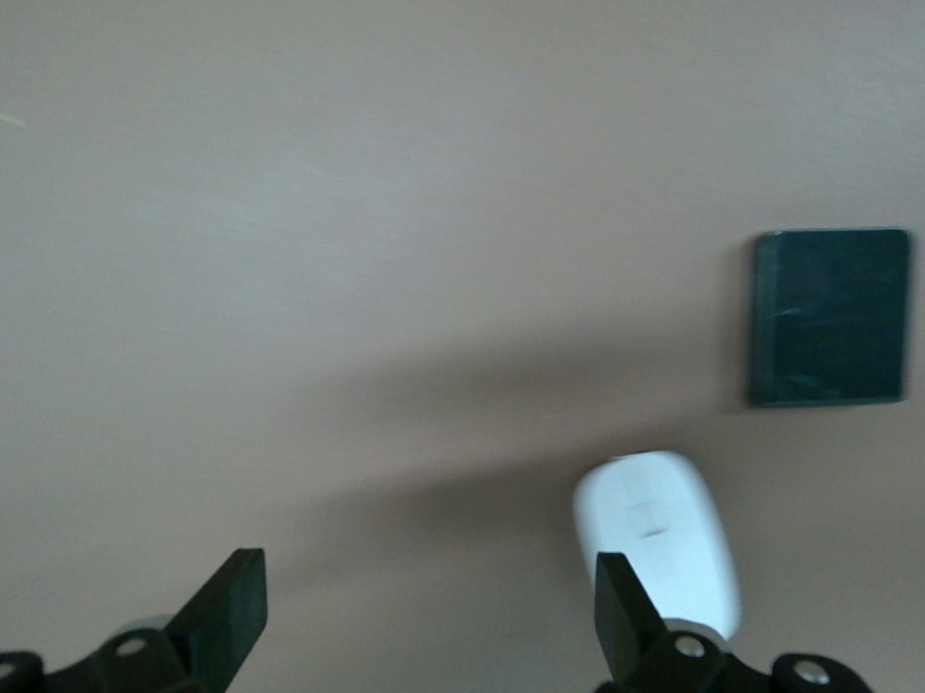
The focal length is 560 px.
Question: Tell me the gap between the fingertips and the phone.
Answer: 22.0 cm.

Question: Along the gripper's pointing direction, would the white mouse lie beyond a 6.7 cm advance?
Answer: Yes.

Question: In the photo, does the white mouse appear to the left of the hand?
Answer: No.

